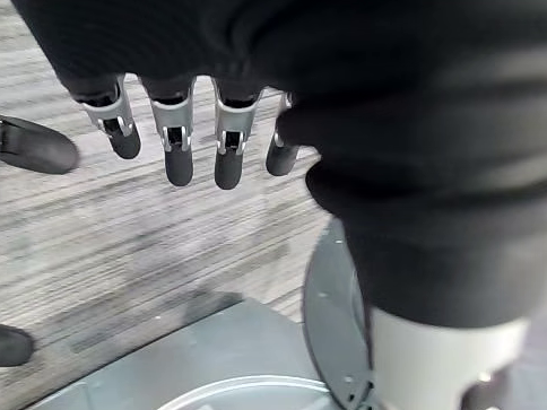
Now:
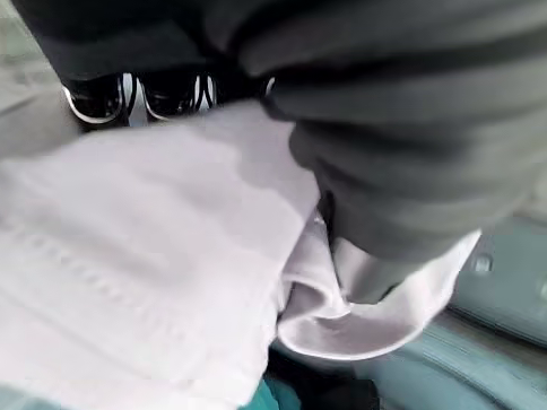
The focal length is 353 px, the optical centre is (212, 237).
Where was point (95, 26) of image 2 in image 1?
on the gripper
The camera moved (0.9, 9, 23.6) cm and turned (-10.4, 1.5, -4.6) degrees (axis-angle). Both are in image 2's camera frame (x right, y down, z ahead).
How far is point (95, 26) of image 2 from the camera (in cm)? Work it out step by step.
In image 1: it moves with the camera, so can't triangulate
Depth: about 6.8 cm
